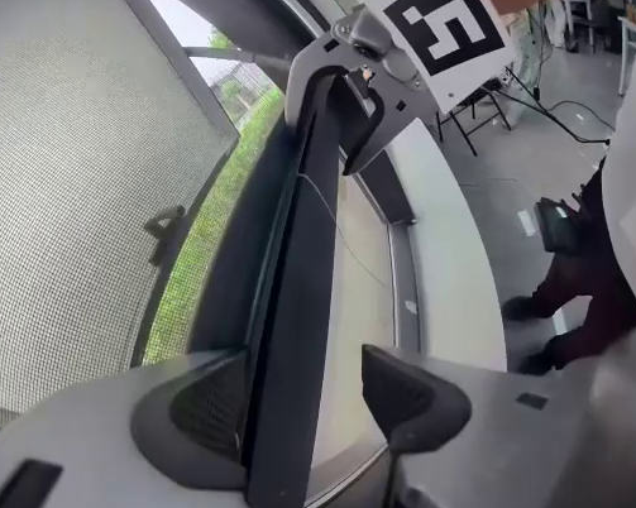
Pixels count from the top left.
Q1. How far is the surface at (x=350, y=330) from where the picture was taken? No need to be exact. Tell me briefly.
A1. Around 66 cm.

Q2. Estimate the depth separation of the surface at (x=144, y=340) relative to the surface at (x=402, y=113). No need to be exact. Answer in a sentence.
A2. The surface at (x=144, y=340) sits 11 cm further back.

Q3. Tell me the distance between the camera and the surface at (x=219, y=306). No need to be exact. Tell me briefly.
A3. Estimated at 8 cm.

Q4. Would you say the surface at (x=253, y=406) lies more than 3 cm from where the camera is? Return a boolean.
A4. true

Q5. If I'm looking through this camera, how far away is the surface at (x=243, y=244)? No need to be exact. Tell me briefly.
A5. About 10 cm.

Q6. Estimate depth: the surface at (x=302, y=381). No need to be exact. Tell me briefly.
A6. 11 cm from the camera.

